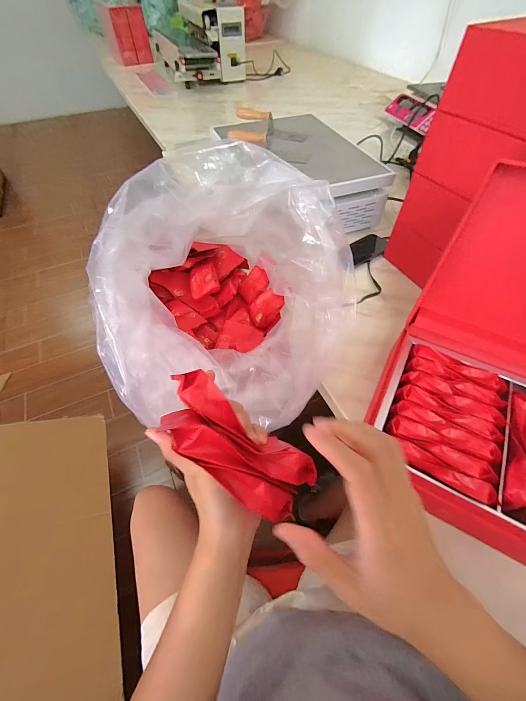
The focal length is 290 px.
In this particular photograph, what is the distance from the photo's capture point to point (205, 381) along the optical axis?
23.5 cm

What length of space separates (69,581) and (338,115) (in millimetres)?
1888

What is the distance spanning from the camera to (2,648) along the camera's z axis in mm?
463

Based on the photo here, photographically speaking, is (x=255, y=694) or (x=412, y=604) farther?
(x=255, y=694)

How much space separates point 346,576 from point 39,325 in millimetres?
1891

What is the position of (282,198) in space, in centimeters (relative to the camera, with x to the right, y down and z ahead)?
(2.6, -20.4, 39.6)

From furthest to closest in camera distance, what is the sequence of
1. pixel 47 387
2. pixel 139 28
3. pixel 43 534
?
pixel 139 28
pixel 47 387
pixel 43 534

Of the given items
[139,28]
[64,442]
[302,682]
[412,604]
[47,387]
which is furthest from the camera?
[139,28]

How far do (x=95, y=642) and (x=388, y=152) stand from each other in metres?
1.462

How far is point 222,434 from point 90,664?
0.635m

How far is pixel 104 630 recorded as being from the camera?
54.9cm

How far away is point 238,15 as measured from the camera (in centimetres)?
136.9

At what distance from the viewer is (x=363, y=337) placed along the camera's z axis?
56.2 cm

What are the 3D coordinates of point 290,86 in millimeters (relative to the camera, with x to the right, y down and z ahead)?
(150, -1431, 1594)

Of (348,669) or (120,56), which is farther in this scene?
(120,56)

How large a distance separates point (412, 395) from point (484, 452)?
104 mm

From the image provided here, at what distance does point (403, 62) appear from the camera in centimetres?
154.8

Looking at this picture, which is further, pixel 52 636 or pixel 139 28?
pixel 139 28

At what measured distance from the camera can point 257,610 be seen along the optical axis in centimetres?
44.4

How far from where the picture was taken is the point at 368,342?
1.817 ft

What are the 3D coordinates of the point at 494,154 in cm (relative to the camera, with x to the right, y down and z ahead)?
(33.8, -28.7, 42.9)

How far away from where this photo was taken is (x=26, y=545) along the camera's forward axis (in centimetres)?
55.1

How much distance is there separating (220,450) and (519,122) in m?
0.557
